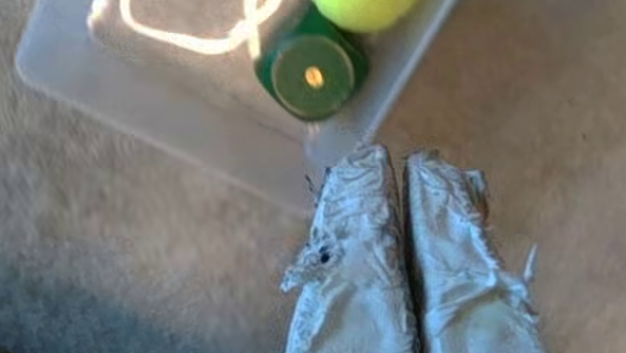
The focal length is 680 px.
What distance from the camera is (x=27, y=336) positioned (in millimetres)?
502

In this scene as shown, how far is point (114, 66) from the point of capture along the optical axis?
42.4 centimetres

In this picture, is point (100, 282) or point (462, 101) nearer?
point (462, 101)

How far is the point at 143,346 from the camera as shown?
0.506 m

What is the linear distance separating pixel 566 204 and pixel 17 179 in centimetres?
37.0

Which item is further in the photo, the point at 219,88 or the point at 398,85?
the point at 219,88

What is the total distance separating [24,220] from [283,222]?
0.571 feet

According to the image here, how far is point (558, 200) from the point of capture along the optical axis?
1.520 feet

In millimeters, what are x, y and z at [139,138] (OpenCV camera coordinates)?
(-111, -23, 443)

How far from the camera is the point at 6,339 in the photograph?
502 millimetres

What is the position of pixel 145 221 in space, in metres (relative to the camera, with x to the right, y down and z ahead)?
(-0.114, 0.031, 0.466)

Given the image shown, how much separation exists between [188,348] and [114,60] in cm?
21.7

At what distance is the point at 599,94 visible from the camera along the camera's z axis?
17.11 inches

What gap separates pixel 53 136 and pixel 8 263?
0.104 metres

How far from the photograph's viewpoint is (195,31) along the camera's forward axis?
0.415 metres

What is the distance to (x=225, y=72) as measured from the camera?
42.5 cm

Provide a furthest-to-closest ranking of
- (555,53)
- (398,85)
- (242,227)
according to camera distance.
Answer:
(242,227) → (555,53) → (398,85)
